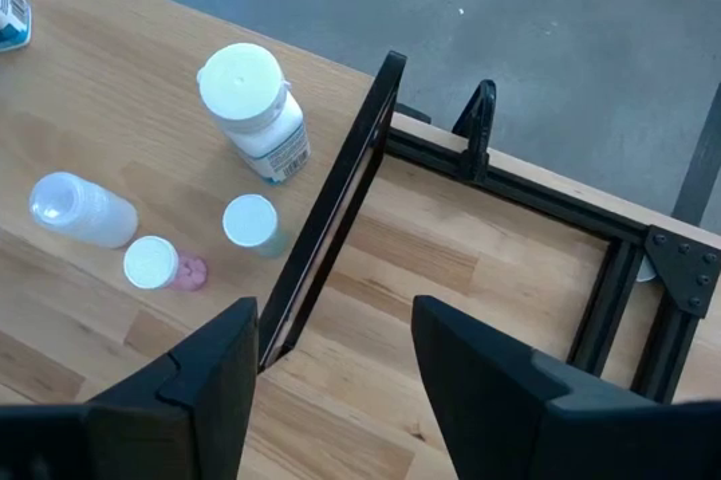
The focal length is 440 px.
The horizontal direction the green bottle at (252,221) must move in the image to reach the white bottle at (83,211) is left.
The white jar is the target; the vertical direction the white bottle at (83,211) needs to travel in the image is up.
Sliding the white jar over to the pink bottle at (161,263) would move it in the image in this vertical direction: down.
If the robot picked up the white jar, it would carry it to the white bottle at (83,211) by moving it to the left in the frame.
To avoid the pink bottle at (161,263), the gripper should sidestep right.
